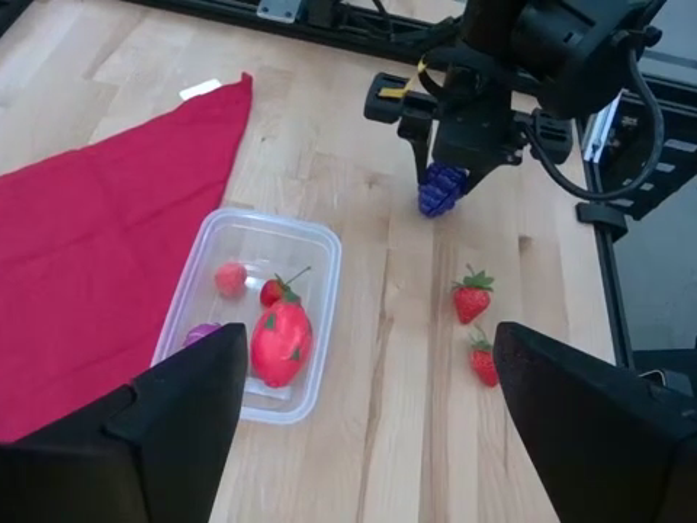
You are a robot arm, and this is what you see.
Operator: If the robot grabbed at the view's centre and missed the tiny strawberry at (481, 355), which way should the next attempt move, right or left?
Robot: right
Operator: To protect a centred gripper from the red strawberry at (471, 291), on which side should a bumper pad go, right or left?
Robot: right
